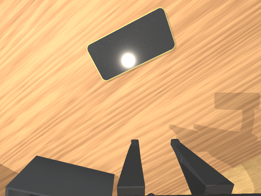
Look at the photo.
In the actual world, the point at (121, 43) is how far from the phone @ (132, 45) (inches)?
Somewhere around 0.8 inches.
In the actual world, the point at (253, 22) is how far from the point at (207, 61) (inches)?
Somewhere around 3.9 inches.
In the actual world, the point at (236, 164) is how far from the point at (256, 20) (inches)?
Somewhere around 13.1 inches.
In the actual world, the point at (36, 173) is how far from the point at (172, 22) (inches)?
Somewhere around 15.9 inches.
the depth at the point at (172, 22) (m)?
About 0.205 metres.
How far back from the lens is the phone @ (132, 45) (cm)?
Somewhere near 20.6 centimetres.
